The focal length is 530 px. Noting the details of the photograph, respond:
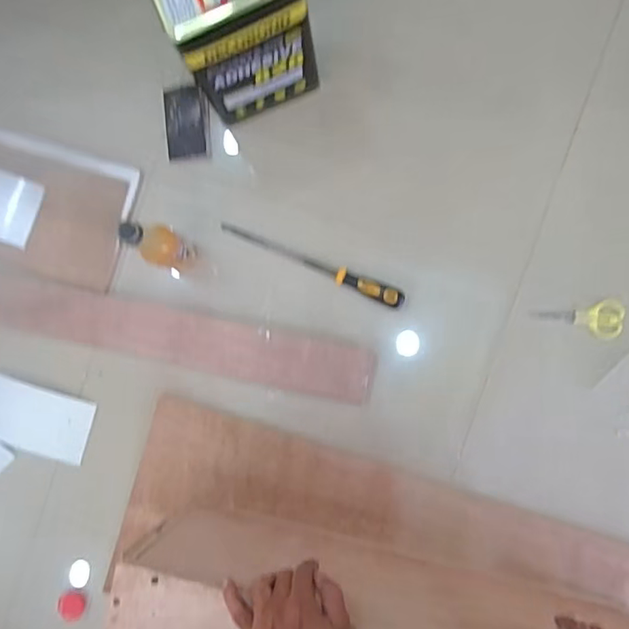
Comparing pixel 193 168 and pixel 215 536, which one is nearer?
pixel 215 536

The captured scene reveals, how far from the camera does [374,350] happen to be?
79.8cm

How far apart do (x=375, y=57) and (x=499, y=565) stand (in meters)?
0.773

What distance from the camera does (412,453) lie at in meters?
0.791

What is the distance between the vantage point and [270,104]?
2.689 feet

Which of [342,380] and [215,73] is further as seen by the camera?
[342,380]

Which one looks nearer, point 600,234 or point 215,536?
point 215,536

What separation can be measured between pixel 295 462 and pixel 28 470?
44.5 centimetres

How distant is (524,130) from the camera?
0.821 metres

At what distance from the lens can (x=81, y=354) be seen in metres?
0.847

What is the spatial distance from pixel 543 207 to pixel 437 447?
38.9cm

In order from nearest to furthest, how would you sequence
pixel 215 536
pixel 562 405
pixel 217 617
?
pixel 217 617 → pixel 215 536 → pixel 562 405

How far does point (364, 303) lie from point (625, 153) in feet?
1.425

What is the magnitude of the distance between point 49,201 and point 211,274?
1.010 ft

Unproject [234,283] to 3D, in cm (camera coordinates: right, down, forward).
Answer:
(-12.2, -4.4, 80.4)

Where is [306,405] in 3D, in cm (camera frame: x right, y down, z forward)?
(-1.3, 14.2, 80.0)

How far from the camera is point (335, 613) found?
503 millimetres

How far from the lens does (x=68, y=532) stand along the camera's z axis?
0.828m

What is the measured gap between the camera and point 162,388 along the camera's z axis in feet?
2.692

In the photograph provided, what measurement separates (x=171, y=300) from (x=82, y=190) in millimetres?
236

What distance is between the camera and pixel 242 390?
0.809 m

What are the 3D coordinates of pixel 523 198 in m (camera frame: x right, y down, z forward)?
(0.311, -0.171, 0.813)

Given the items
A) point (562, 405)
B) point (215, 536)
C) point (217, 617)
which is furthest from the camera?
point (562, 405)
